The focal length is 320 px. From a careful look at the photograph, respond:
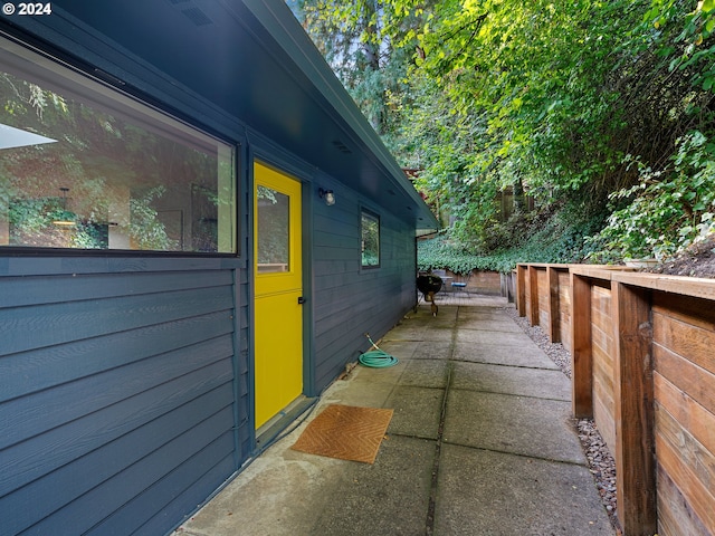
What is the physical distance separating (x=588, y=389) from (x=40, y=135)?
3444 mm

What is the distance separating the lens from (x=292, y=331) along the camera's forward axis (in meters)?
2.74

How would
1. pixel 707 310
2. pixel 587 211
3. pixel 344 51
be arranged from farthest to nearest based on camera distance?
1. pixel 344 51
2. pixel 587 211
3. pixel 707 310

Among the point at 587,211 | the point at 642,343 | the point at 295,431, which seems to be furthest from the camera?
the point at 587,211

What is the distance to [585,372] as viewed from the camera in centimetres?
248

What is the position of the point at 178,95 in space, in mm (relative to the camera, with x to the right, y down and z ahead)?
(-869, -836, 1571)

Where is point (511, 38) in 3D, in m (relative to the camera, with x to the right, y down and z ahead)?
(2.16, -3.22, 4.55)

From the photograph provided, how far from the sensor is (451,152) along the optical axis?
891 centimetres

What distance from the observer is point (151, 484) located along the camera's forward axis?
142 cm

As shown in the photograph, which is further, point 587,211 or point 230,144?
point 587,211

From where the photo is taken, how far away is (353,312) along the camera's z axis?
402 centimetres

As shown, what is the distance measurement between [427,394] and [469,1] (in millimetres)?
4262

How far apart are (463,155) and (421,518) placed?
27.3ft

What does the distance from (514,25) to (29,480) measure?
6.10 meters

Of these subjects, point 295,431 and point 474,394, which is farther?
point 474,394

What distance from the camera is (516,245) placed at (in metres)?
11.5

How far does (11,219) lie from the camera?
40.9 inches

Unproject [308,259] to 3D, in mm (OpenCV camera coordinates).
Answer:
(-435, -75, 2900)

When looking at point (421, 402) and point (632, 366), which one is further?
point (421, 402)

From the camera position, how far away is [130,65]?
1.34 metres

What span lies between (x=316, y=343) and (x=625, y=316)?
7.38ft

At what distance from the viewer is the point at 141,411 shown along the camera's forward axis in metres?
1.37

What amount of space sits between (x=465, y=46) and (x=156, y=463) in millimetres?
5274
